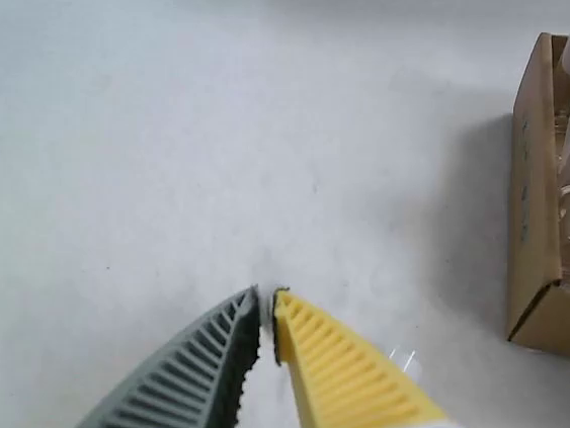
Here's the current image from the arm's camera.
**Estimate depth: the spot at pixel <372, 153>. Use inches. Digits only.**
11.9

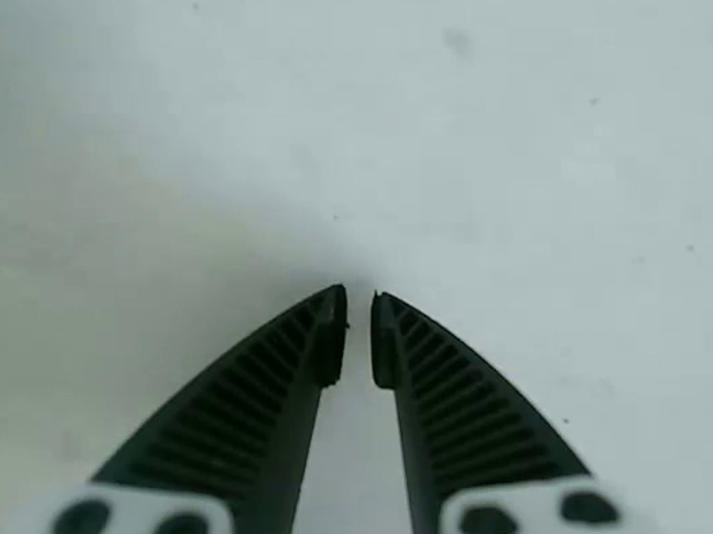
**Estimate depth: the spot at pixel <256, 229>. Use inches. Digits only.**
4.9

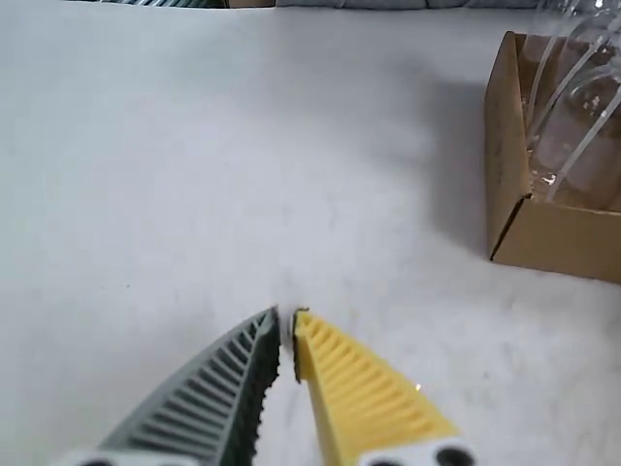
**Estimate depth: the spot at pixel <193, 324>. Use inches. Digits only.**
9.6

